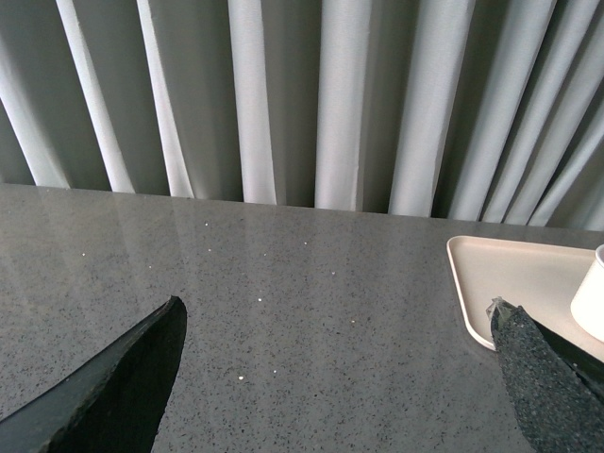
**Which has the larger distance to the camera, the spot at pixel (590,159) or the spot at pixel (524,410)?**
The spot at pixel (590,159)

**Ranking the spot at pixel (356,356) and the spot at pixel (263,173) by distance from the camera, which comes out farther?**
The spot at pixel (263,173)

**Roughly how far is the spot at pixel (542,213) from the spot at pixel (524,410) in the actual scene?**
649 mm

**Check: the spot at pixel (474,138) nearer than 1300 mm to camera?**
Yes

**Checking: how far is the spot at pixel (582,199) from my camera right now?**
618 mm

